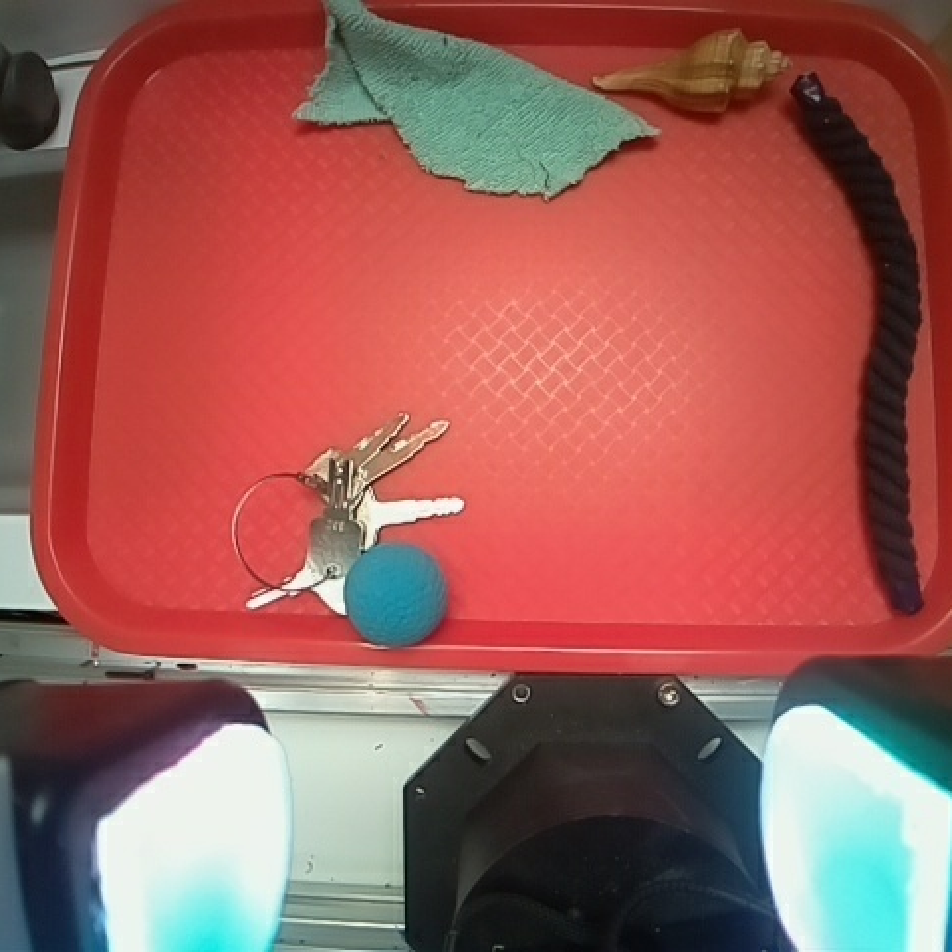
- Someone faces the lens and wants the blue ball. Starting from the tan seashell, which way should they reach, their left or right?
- Right.
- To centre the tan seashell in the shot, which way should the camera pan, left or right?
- Right.
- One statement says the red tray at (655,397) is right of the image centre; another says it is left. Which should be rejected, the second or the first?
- The second.
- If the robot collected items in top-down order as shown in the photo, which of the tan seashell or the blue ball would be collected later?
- The blue ball.
